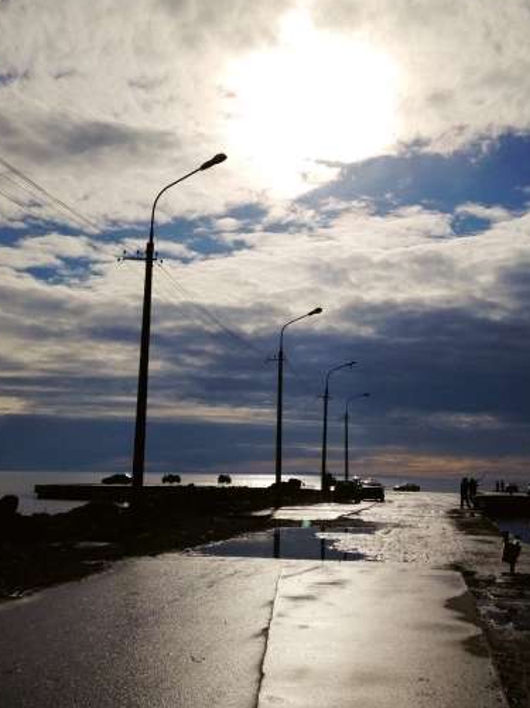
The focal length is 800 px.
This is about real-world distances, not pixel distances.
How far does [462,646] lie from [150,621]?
160 inches

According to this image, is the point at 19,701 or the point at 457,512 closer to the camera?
the point at 19,701

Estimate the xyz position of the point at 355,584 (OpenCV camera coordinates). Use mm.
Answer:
(1448, 3685, 12860)

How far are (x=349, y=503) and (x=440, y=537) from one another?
2829 cm

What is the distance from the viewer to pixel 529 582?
609 inches

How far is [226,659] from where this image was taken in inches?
332

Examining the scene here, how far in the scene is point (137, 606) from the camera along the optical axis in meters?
11.6

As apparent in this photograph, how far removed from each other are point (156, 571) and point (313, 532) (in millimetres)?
11914

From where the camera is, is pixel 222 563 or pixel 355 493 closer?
pixel 222 563

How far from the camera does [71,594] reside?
12.8 metres

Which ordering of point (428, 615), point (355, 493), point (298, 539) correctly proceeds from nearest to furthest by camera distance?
point (428, 615) → point (298, 539) → point (355, 493)

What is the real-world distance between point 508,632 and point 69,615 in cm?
573

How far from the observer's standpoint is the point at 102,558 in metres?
18.0

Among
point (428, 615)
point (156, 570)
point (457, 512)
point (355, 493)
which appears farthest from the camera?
point (355, 493)

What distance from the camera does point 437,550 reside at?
21.7 meters

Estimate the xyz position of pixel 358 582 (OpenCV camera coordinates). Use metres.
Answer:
(1.51, 3.71, 13.03)

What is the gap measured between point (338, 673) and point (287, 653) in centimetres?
102

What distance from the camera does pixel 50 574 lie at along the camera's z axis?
15003 mm

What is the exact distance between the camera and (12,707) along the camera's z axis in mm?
6733

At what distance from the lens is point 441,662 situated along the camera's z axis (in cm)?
796

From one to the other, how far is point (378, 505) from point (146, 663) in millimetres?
46234

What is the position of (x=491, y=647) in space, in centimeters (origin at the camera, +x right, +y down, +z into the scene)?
(256, 333, 906)

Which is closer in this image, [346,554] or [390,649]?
[390,649]
